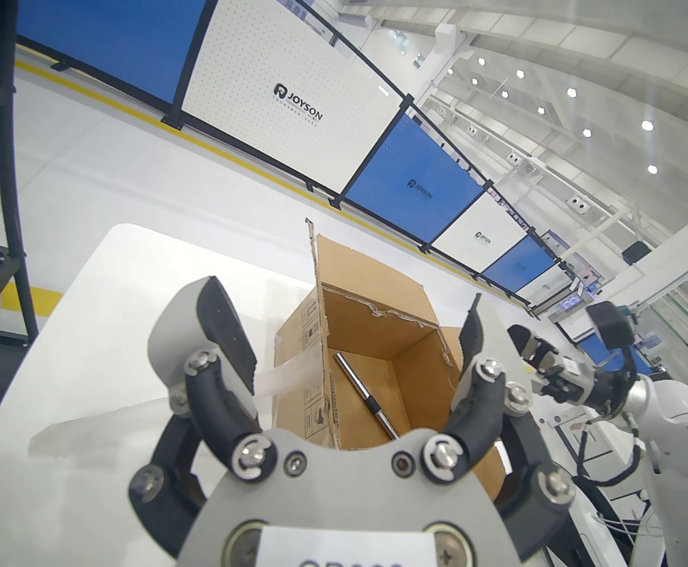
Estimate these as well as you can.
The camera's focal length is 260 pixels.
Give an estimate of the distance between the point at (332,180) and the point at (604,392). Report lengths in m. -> around 2.432 m
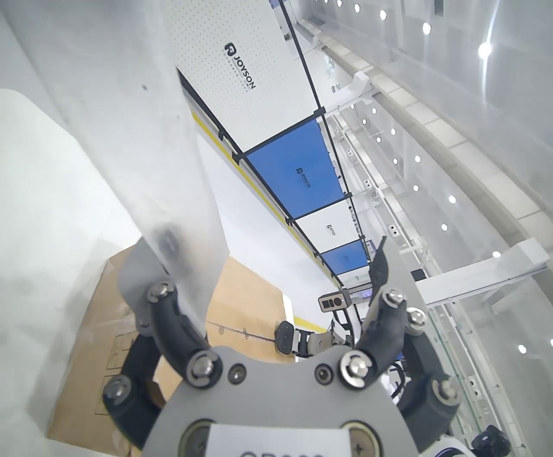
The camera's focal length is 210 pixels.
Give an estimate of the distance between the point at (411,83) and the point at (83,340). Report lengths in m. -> around 7.209 m
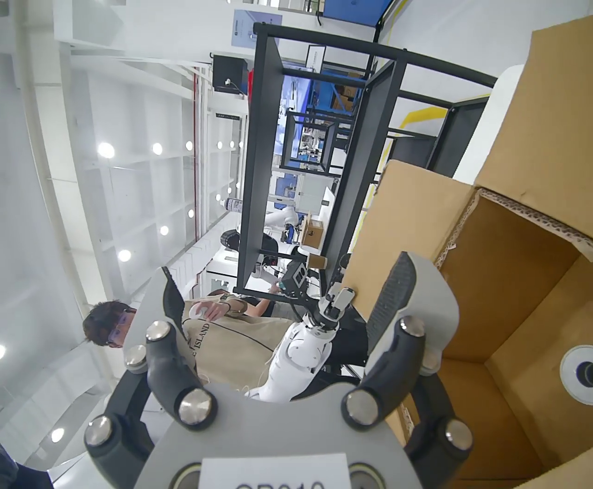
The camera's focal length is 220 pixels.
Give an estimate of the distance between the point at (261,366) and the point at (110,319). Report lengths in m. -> around 0.640 m
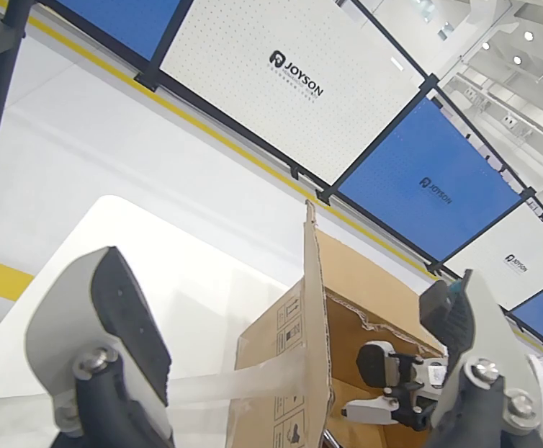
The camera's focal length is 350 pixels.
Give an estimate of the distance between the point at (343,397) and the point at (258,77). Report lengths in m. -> around 2.090 m
